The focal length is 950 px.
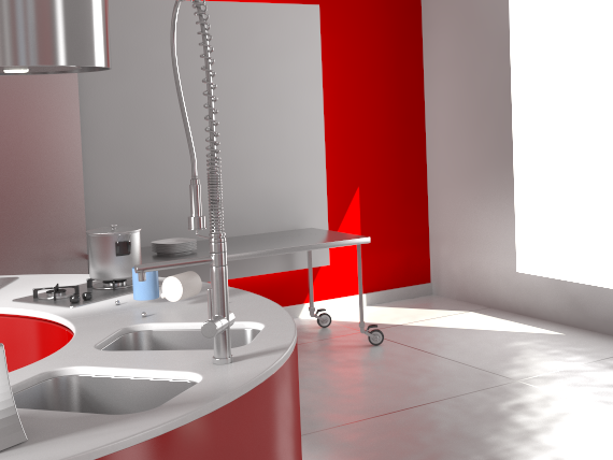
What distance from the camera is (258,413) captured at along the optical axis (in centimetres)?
220

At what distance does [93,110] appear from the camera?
5756 mm

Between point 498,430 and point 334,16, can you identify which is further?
point 334,16

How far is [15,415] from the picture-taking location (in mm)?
1844

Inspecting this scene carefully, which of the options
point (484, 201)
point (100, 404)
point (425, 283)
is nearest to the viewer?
point (100, 404)

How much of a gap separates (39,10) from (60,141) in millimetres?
2604

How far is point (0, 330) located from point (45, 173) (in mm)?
2548

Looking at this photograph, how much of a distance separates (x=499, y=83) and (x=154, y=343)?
4370 millimetres

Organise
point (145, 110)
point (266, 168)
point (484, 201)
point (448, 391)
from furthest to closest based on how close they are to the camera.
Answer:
point (484, 201) → point (266, 168) → point (145, 110) → point (448, 391)

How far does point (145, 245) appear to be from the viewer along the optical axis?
6.00m

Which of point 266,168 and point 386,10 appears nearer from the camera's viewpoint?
point 266,168

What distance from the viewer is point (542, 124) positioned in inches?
261

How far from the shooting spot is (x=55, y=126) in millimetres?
5586

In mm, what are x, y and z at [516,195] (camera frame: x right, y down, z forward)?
(1464, -242, 6564)

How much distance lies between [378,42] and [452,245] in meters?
1.64

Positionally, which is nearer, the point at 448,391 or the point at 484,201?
the point at 448,391

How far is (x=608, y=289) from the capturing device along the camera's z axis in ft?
19.3

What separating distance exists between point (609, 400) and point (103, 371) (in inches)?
122

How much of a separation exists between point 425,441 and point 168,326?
6.06ft

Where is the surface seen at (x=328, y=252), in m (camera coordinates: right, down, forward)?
(0.16, 0.15, 6.66)

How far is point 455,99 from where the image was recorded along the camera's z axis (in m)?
7.01

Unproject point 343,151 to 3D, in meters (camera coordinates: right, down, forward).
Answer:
(0.27, -0.58, 7.01)

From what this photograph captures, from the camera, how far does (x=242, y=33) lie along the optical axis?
619cm
